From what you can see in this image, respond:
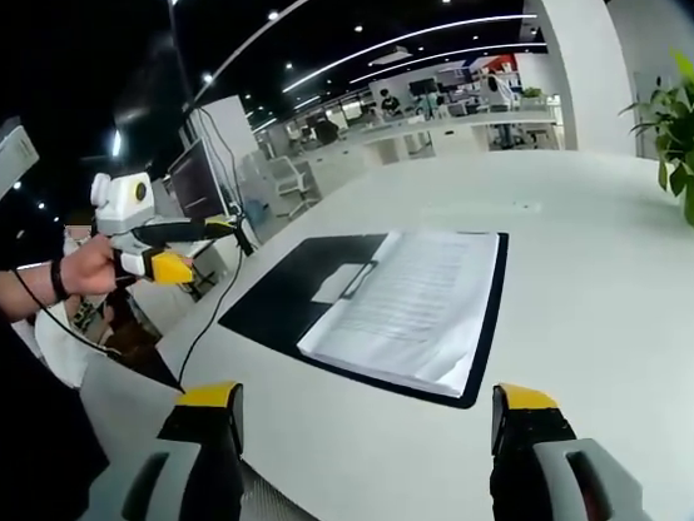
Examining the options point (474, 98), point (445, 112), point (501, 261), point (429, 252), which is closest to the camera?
point (501, 261)

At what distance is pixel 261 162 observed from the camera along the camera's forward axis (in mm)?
3649

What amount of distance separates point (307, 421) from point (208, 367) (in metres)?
0.23

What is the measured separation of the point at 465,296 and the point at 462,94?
4.97m

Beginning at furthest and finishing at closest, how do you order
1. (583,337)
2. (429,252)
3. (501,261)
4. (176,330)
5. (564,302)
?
(176,330) → (429,252) → (501,261) → (564,302) → (583,337)

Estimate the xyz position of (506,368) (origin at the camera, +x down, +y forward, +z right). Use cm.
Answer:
(10.5, 21.0, 15.7)

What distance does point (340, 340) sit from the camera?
32.1 centimetres

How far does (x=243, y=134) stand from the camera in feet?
13.89

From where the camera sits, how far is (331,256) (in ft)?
1.83

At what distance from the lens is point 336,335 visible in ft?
1.09

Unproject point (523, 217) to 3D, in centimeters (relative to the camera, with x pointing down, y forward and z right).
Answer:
(-8.9, 42.5, 33.7)

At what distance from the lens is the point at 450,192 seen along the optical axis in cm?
64.4

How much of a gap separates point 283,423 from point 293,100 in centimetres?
559.1

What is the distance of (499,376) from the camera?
0.21m

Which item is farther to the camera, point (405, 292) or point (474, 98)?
point (474, 98)

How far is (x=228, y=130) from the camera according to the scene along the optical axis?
3995 millimetres

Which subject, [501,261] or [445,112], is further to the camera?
[445,112]

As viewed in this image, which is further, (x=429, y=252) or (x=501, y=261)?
(x=429, y=252)

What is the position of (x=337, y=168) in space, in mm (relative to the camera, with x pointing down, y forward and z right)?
(-1022, 2817, -111)

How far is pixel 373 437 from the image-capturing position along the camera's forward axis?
20.5 cm

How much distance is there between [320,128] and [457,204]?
15.811ft

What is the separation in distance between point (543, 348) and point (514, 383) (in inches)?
2.09

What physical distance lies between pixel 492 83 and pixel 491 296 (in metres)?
4.69
